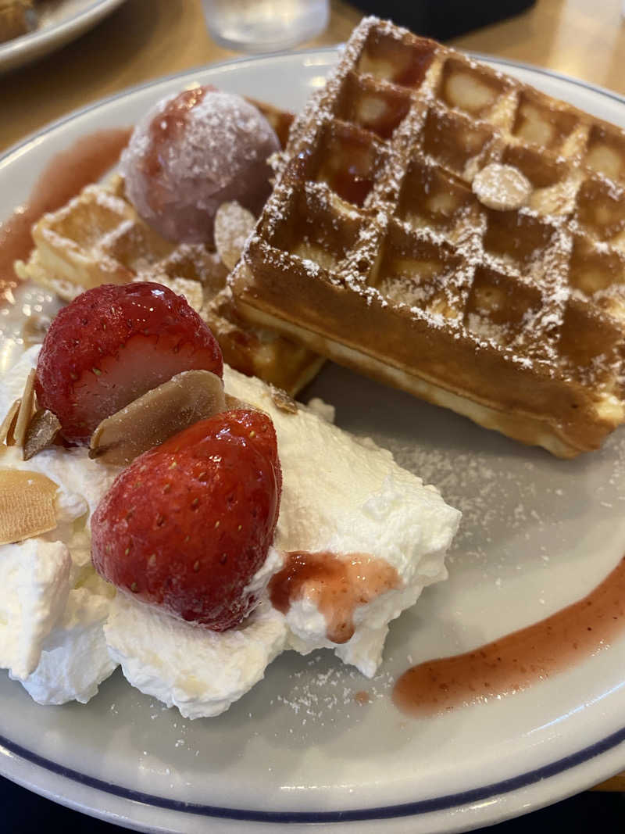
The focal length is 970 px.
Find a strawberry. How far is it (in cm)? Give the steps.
Pixel: (194, 519)
Edge pixels: (144, 600), (259, 412)
Size in pixels = √((259 - 144)² + (600 - 412)²) = 220 px
Actual size ≈ 3.2 cm
Depth = focal length × actual size / size in pixels = 970 × 3.2 / 220 = 14.1 cm
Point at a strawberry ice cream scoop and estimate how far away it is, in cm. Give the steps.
Pixel: (197, 162)
Edge pixels: (138, 212), (257, 110)
Size in pixels = √((257 - 138)² + (212 - 110)²) = 157 px
Actual size ≈ 3.2 cm
Depth = focal length × actual size / size in pixels = 970 × 3.2 / 157 = 19.8 cm
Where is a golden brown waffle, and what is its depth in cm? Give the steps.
Pixel: (148, 256)
Edge pixels: (44, 216), (319, 369)
Size in pixels = √((319 - 44)² + (369 - 216)²) = 315 px
Actual size ≈ 6.6 cm
Depth = focal length × actual size / size in pixels = 970 × 6.6 / 315 = 20.3 cm
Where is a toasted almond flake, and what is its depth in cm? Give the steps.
Pixel: (158, 417)
Edge pixels: (89, 453), (221, 381)
Size in pixels = √((221 - 89)² + (453 - 381)²) = 150 px
Actual size ≈ 2.4 cm
Depth = focal length × actual size / size in pixels = 970 × 2.4 / 150 = 15.5 cm
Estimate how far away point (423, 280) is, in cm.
18.4
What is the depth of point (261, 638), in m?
0.149
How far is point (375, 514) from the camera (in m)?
0.156
